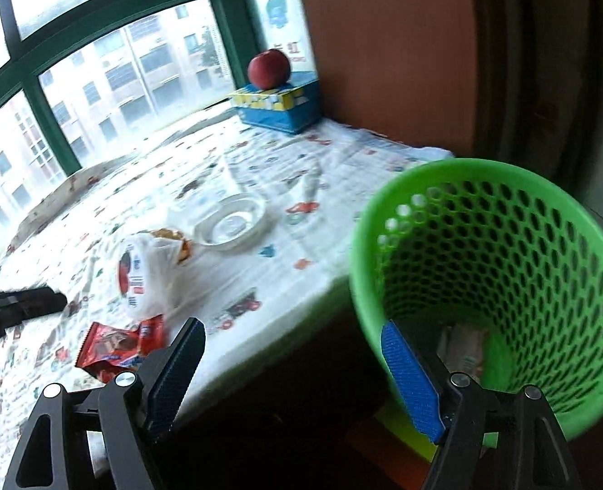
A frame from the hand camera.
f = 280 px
At which pixel can you see a wrapper, and how far away, in m?
=> column 121, row 344, 0.209 m
Range to the lid at column 232, row 224?
=> 0.341 m
Distance from camera: which is greater, the surface at column 376, row 459 or the basket at column 518, row 264?
=> the surface at column 376, row 459
how far apart the surface at column 173, row 412 and the surface at column 512, row 289
=> 0.390 m
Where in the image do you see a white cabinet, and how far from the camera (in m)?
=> I don't see any white cabinet in this image.
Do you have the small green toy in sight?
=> no
Locate any bag and estimate the distance from the camera (m).
=> column 145, row 274, 0.235 m
